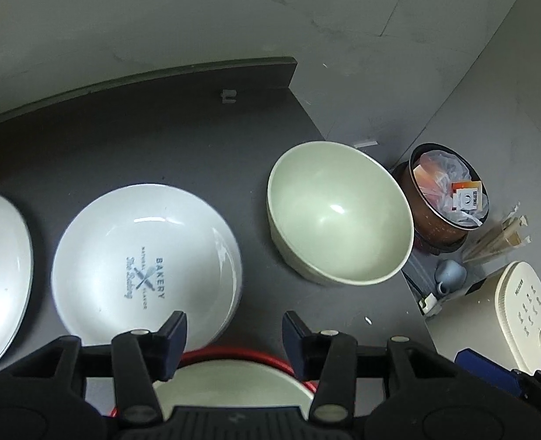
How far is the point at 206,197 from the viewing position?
1.104 feet

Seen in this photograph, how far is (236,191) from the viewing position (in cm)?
34.9

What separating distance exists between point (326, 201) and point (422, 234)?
1.304 feet

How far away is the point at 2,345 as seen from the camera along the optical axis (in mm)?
189

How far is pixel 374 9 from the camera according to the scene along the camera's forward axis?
0.397m

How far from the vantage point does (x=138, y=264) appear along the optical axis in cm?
27.8

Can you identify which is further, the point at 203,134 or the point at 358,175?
the point at 203,134

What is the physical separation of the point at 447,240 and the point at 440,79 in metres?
0.373

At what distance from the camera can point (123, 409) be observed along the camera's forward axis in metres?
0.055

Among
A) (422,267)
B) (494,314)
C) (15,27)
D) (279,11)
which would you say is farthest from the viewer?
(422,267)

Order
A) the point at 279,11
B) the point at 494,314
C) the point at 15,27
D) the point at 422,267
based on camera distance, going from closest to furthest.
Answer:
the point at 15,27, the point at 279,11, the point at 494,314, the point at 422,267

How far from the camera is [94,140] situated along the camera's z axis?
337 millimetres

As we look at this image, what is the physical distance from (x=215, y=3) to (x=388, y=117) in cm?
51.8

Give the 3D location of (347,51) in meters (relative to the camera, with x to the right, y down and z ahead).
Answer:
(0.128, -0.268, 0.462)

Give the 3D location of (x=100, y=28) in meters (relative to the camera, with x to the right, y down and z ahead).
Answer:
(-0.171, -0.206, 0.265)

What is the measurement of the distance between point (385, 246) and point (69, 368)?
299 millimetres

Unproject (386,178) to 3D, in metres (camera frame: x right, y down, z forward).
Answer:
(0.119, -0.043, 0.316)

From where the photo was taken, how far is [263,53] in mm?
405

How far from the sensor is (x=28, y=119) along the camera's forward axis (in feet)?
0.959

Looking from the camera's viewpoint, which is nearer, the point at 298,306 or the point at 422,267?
the point at 298,306

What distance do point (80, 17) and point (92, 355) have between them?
12.80 inches

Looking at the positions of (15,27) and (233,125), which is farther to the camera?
(233,125)

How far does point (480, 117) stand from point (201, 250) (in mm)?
758
